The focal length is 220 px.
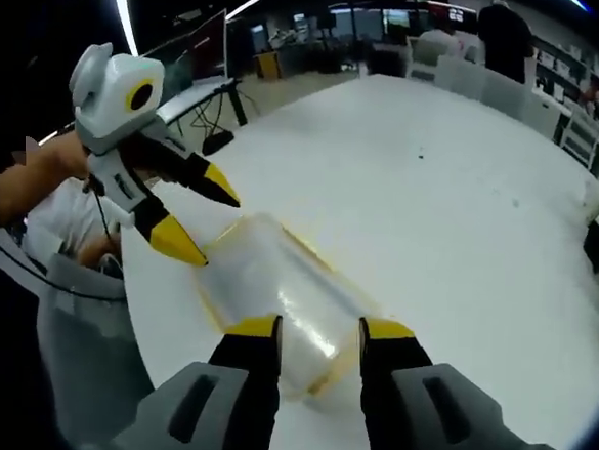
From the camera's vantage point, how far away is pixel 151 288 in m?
0.288

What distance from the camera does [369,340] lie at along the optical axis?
0.087m

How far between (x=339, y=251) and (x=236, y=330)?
19.5cm

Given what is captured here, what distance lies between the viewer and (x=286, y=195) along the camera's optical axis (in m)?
0.352

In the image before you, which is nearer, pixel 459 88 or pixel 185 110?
pixel 185 110

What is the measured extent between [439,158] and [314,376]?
414 mm

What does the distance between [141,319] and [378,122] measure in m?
0.633

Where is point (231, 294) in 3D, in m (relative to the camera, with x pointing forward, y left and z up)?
(0.257, 0.087, -0.088)

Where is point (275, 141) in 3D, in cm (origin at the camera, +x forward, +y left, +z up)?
(48.2, 5.7, 19.4)

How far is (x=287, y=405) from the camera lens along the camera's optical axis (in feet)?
0.532

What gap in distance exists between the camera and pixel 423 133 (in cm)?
40.5

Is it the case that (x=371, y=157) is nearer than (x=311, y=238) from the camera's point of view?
No

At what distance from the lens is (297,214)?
0.319 meters

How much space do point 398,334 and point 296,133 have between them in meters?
0.491

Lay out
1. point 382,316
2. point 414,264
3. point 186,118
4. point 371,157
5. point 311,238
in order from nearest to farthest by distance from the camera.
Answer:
point 382,316, point 414,264, point 311,238, point 371,157, point 186,118

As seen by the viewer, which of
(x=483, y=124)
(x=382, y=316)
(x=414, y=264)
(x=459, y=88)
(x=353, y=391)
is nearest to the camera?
(x=353, y=391)

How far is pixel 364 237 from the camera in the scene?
27.1 cm

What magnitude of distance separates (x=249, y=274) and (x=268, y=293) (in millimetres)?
40

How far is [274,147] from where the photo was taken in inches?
18.35

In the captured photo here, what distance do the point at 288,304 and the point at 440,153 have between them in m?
0.394

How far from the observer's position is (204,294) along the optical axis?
265 millimetres

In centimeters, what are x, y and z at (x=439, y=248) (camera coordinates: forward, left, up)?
(23.4, -17.7, -3.1)

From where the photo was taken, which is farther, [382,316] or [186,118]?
[186,118]
